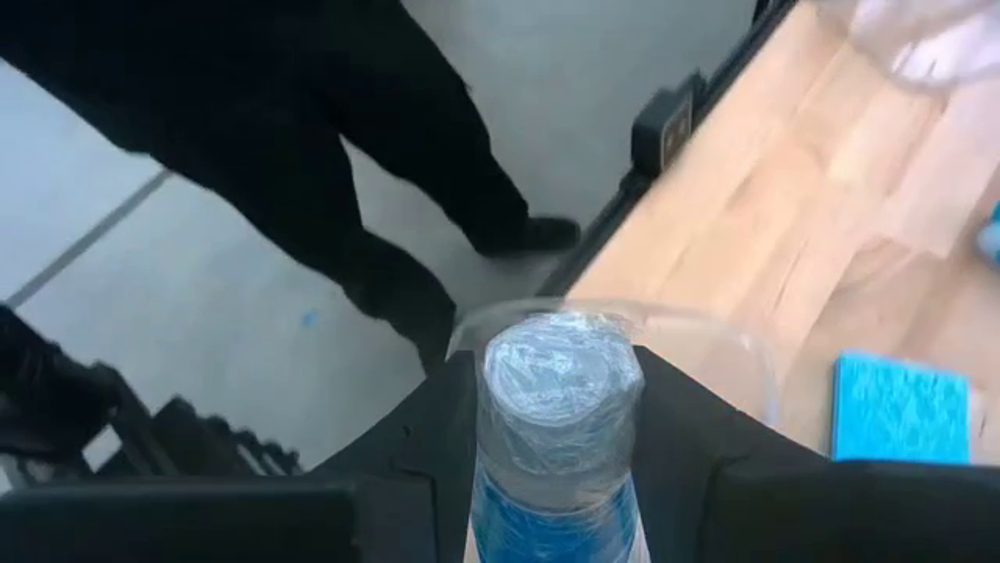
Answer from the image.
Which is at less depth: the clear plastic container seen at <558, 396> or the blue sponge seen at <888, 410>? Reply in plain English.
The clear plastic container, it seems.
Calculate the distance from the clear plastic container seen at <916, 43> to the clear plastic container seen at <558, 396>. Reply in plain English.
Around 53.2 centimeters.
